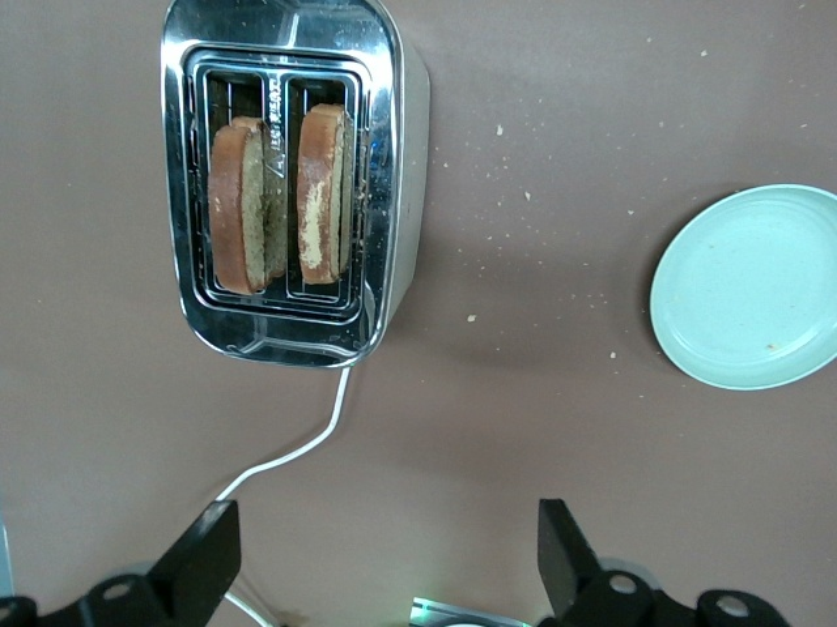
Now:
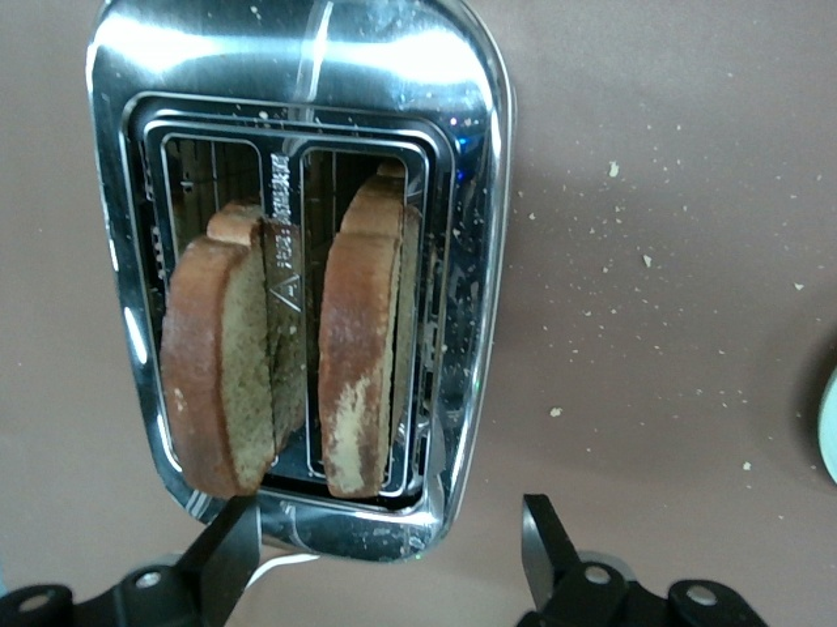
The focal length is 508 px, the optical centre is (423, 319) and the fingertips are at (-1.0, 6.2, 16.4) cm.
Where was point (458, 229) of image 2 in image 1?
[375, 122]
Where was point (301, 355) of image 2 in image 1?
[283, 210]
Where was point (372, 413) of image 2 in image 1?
[325, 203]
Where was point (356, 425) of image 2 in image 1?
[317, 210]
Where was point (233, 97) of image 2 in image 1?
[248, 46]
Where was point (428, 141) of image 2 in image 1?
[357, 73]
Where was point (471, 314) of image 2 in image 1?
[384, 174]
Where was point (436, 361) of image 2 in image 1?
[366, 207]
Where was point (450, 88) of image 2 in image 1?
[368, 41]
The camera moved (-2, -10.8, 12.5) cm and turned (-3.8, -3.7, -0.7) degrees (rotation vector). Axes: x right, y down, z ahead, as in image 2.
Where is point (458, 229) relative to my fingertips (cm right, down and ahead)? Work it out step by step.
Same point in image 1: (375, 122)
Lens distortion: small
Corrected for the turn = (375, 122) rotated by (3.8, 3.7, 0.7) degrees = (410, 83)
Parallax in y = 83 − 229 = -146 px
Pixels from centre = 83 − 319 = -236 px
Depth = (focal length × move down − pixels from centre × move ahead) ÷ parallax = (508 × (-10.8) − (-236) × 12.5) ÷ (-146) = (-5486.4 − (-2950)) ÷ (-146) = -2536.4 ÷ (-146) = 17.4 cm
Right of the camera = (x − centre x) × depth ÷ focal length = (458 − 423) × 17.4 ÷ 508 = 1.2 cm
Down from the camera = (y − centre y) × depth ÷ focal length = (229 − 319) × 17.4 ÷ 508 = -3.1 cm
Offset = (right, down, depth) − fingertips = (1.2, -3.1, 17.4) − (-1.0, 6.2, 16.4) = (2.2, -9.3, 1.0) cm
Between the fingers? no
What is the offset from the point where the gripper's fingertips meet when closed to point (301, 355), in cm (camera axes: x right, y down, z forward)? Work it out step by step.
Same point in image 1: (283, 210)
Lens distortion: small
Corrected for the turn = (283, 210) rotated by (3.8, 3.7, 0.7) degrees = (317, 175)
Parallax in y = 175 − 355 = -180 px
Pixels from centre = 175 − 319 = -144 px
Depth = (focal length × move down − pixels from centre × move ahead) ÷ parallax = (508 × (-10.8) − (-144) × 12.5) ÷ (-180) = (-5486.4 − (-1800)) ÷ (-180) = -3686.4 ÷ (-180) = 20.5 cm
Right of the camera = (x − centre x) × depth ÷ focal length = (301 − 423) × 20.5 ÷ 508 = -4.9 cm
Down from the camera = (y − centre y) × depth ÷ focal length = (355 − 319) × 20.5 ÷ 508 = 1.5 cm
Offset = (right, down, depth) − fingertips = (-4.9, 1.5, 20.5) − (-1.0, 6.2, 16.4) = (-3.9, -4.7, 4.1) cm
Between the fingers? no
